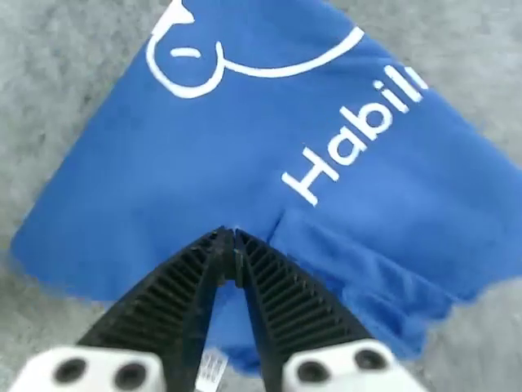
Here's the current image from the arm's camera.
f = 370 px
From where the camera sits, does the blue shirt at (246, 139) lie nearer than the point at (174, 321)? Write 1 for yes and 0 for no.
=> 0
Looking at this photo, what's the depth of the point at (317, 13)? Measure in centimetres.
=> It's about 15.7 cm away.
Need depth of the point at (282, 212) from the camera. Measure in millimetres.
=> The camera is 174 mm from the point at (282, 212).
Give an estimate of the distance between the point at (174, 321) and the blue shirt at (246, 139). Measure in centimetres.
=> I'd say 9.8 cm.
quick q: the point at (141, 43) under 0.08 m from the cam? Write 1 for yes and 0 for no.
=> 0
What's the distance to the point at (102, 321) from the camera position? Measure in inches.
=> 3.5 in.
